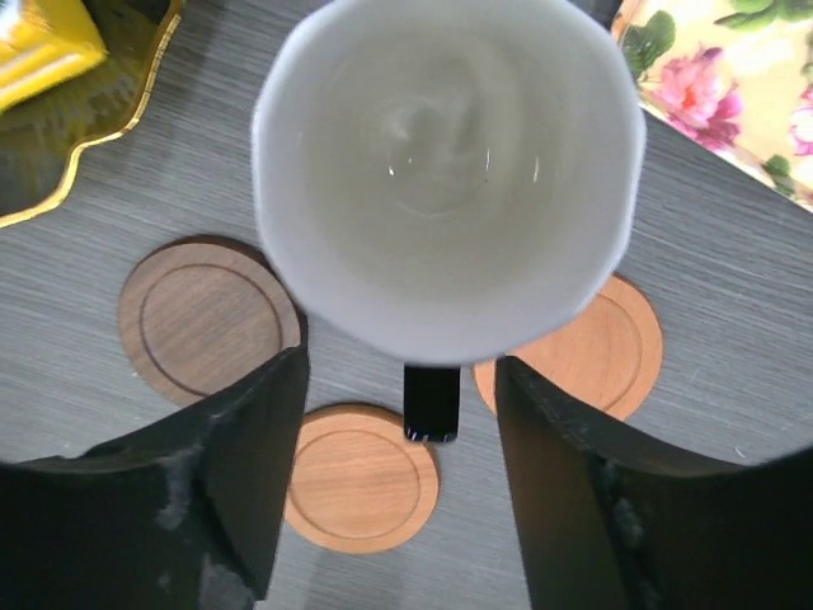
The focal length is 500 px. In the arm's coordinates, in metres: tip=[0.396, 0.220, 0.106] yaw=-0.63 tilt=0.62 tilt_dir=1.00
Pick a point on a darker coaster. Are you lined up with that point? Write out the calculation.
Darker coaster: pixel (207, 314)
Where the gripper would land if lowered straight down: (399, 364)
Offset right in the picture ≈ -0.095 m
Offset up in the picture ≈ -0.010 m, ignoring height (the point only appears above the landing spot because of the viewpoint)
Picture right, in the arm's axes = (cos(yaw), sin(yaw)) = (cos(-0.63), sin(-0.63)) = (0.808, -0.589)
Picture up, in the arm's axes = (-sin(yaw), cos(yaw)) = (0.589, 0.808)
Move = offset right * picture right + offset up * picture up = -0.095 * (0.808, -0.589) + (-0.010) * (0.589, 0.808) = (-0.083, 0.048) m
Goal = tip + move = (0.396, 0.220) + (-0.083, 0.048) = (0.313, 0.268) m
Distance to move = sqrt((-0.083)^2 + 0.048^2) = 0.096 m
Lined up (within 0.02 m)? 0.096 >= 0.02, so no
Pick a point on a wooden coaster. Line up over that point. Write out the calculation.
Wooden coaster: pixel (365, 486)
Where the gripper would land if lowered straight down: (399, 364)
Offset right in the picture ≈ -0.022 m
Offset up in the picture ≈ -0.104 m
Picture right, in the arm's axes = (cos(yaw), sin(yaw)) = (cos(-0.63), sin(-0.63)) = (0.808, -0.589)
Picture up, in the arm's axes = (-sin(yaw), cos(yaw)) = (0.589, 0.808)
Move = offset right * picture right + offset up * picture up = -0.022 * (0.808, -0.589) + (-0.104) * (0.589, 0.808) = (-0.079, -0.071) m
Goal = tip + move = (0.396, 0.220) + (-0.079, -0.071) = (0.317, 0.149) m
Distance to move = sqrt((-0.079)^2 + (-0.071)^2) = 0.106 m
Lined up already (within 0.02 m)? 0.106 >= 0.02, so no
